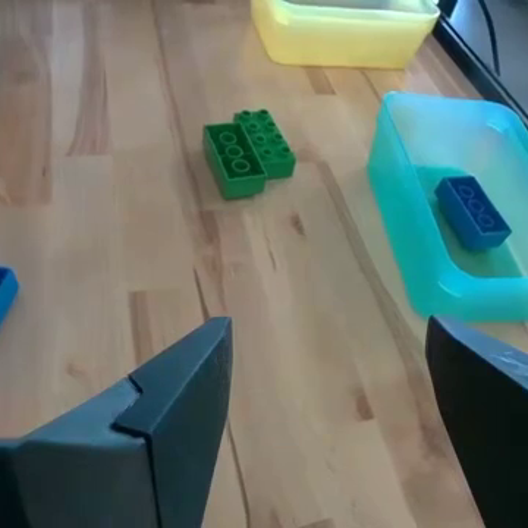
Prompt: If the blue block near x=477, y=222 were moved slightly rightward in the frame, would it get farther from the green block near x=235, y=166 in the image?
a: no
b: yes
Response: b: yes

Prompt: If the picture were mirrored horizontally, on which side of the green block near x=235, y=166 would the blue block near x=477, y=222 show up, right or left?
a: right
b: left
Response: b: left

